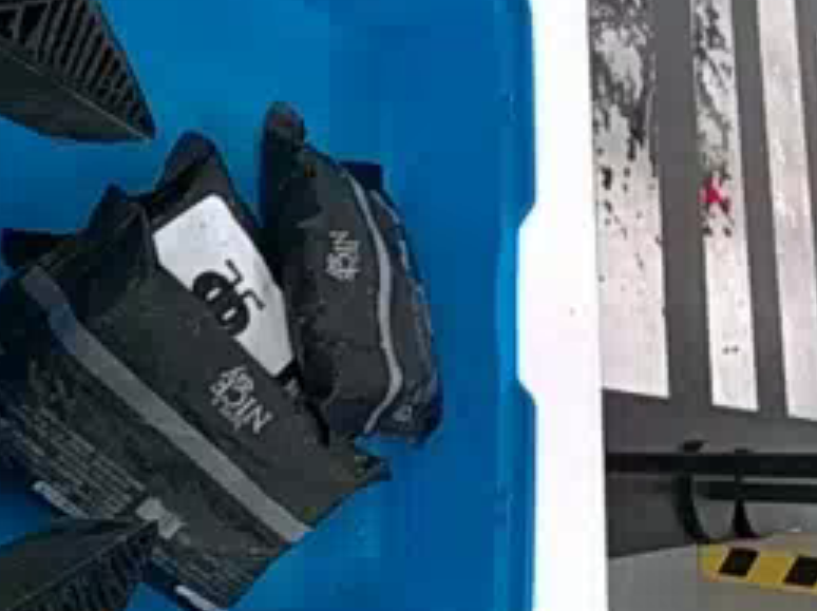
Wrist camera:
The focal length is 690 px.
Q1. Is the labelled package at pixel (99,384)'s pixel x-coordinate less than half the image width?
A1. yes

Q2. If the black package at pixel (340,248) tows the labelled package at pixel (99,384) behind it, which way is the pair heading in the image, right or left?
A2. right

